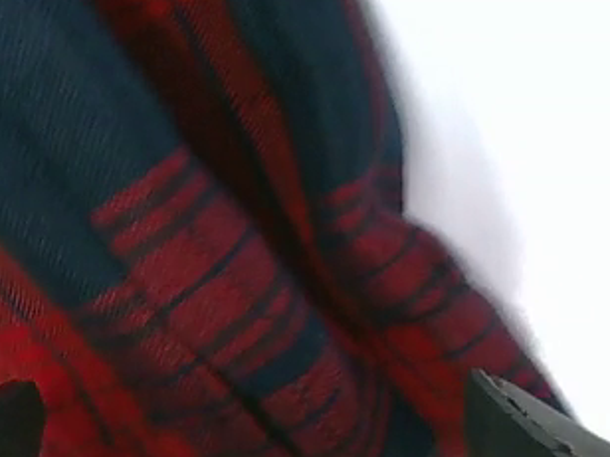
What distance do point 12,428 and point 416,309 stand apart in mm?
79

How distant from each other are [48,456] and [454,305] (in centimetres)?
8.9

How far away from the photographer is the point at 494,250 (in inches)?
7.14

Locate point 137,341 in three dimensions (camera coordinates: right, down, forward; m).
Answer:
(-0.031, 0.021, 0.142)

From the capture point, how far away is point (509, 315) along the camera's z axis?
0.604ft

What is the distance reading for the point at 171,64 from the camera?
151mm

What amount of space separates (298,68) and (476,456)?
7.8 centimetres

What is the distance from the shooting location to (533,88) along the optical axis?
0.567 ft

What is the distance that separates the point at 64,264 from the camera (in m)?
0.14

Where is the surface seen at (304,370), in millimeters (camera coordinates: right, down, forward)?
(0, 27, 148)

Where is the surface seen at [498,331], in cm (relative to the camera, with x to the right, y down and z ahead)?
(4.0, 2.1, 16.2)

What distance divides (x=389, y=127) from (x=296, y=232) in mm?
31

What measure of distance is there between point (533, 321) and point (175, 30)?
0.339 feet

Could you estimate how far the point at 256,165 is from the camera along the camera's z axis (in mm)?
155

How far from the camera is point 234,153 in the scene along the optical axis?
0.15 meters

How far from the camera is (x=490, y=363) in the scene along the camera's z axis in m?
0.16

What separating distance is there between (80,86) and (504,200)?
9.5 cm

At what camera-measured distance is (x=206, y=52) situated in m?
0.15

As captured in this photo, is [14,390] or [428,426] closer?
[14,390]

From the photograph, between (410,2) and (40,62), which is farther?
(410,2)
